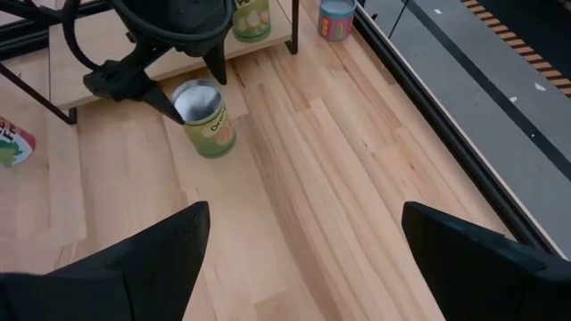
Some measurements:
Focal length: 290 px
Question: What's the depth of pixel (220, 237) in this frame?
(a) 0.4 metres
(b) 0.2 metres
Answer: a

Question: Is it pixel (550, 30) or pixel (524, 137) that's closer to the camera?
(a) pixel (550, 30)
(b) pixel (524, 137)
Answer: b

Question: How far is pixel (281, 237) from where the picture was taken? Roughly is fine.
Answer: 0.4 metres

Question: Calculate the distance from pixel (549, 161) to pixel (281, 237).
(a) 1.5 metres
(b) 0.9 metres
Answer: a

